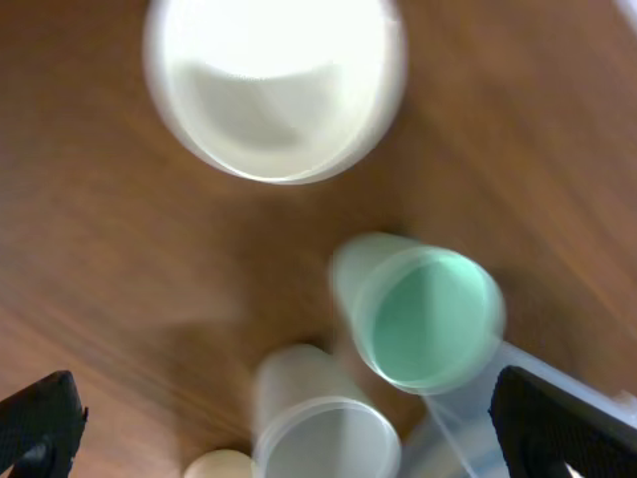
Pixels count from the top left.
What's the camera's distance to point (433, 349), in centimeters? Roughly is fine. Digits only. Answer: 25
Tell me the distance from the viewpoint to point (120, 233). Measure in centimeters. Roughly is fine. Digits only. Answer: 26
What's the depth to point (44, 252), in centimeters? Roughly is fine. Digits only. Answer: 25
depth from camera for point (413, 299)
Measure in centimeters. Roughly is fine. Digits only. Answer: 27
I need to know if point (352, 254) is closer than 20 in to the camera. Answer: Yes.
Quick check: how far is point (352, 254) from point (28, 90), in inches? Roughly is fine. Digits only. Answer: 8
